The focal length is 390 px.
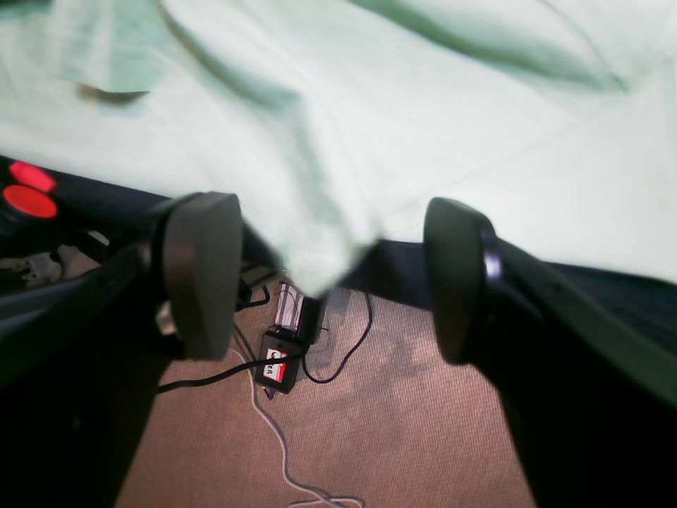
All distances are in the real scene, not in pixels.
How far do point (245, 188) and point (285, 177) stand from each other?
2.0 cm

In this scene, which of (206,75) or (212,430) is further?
(212,430)

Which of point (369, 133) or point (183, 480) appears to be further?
point (183, 480)

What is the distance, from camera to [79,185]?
0.201 m

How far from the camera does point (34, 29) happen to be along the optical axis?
0.639ft

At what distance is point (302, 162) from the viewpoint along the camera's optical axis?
0.176 meters

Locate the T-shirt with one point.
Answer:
[405,105]

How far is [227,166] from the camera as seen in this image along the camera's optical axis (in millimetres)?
183

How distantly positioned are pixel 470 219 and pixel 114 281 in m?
0.074

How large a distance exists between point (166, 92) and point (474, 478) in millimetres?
1074

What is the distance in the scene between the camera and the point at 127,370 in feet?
0.243

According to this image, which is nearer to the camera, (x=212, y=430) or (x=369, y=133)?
(x=369, y=133)

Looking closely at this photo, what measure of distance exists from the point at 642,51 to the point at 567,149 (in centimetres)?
4.2

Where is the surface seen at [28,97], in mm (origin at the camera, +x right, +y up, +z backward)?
(-164, 83, -198)

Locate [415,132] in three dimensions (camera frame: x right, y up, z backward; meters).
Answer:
(0.032, 0.051, -0.166)

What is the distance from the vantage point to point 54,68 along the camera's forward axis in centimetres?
19.4

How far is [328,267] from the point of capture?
0.599ft

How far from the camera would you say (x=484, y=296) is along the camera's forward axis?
78 mm
